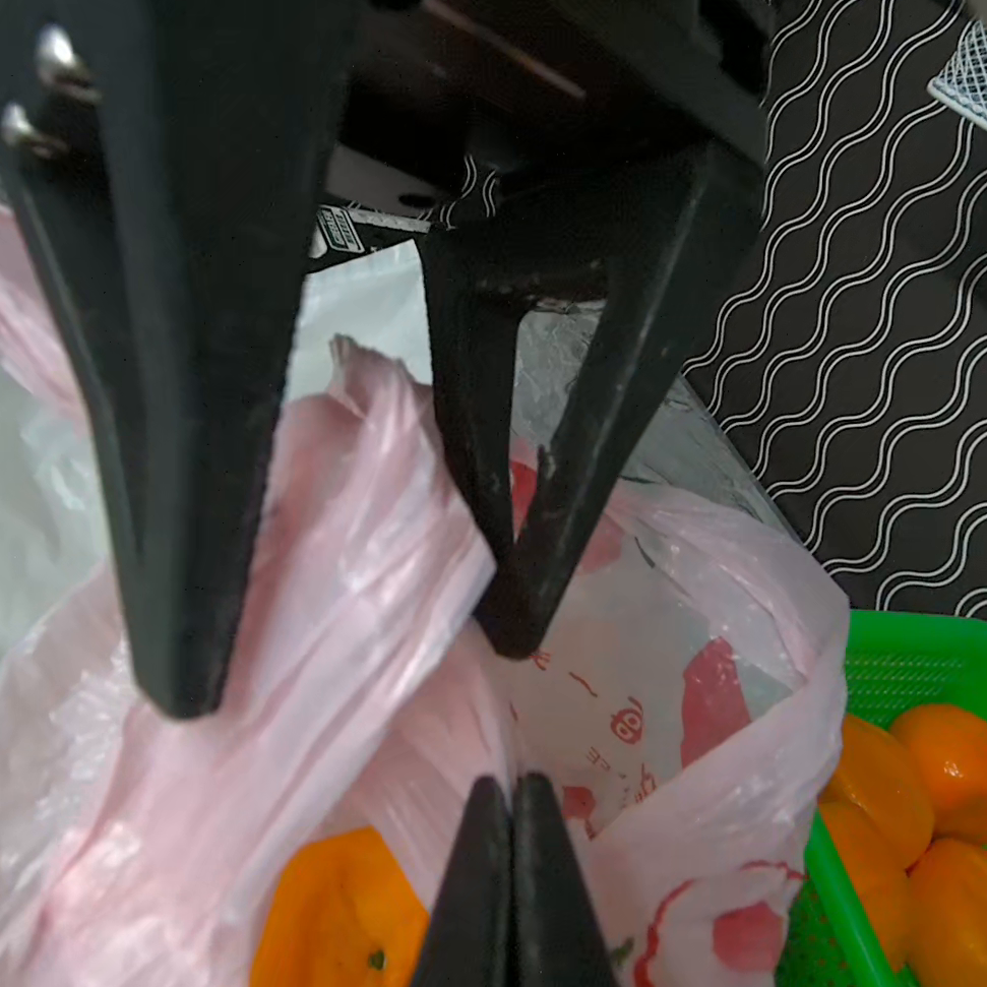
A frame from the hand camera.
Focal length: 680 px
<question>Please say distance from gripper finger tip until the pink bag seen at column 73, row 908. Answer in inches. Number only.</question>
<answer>2.7</answer>
